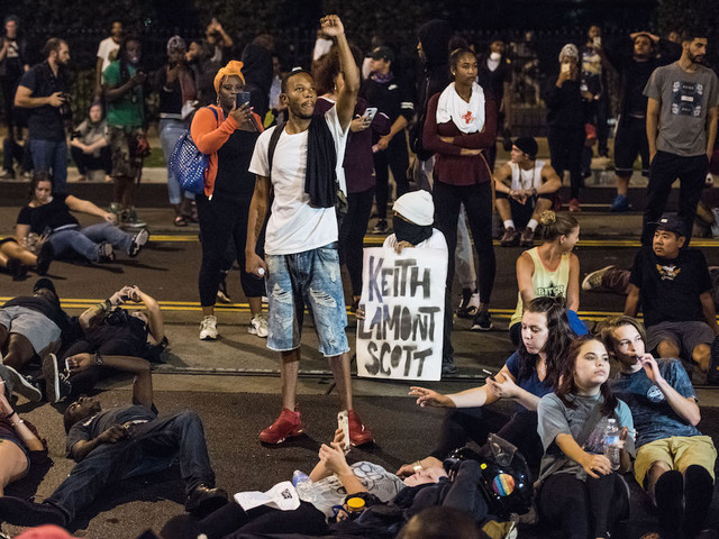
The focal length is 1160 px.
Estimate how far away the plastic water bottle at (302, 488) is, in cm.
605.5
